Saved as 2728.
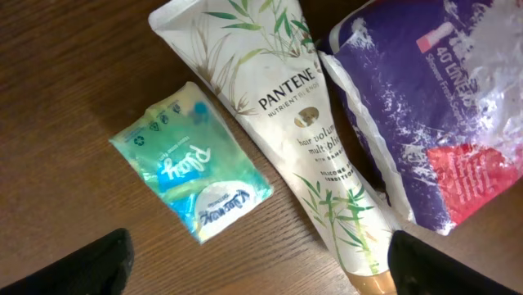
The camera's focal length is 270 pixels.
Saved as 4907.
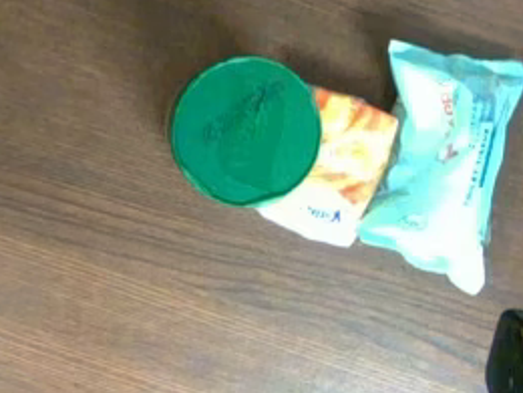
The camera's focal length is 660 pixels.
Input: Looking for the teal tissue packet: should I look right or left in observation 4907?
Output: Right
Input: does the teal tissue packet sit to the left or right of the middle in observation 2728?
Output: Left
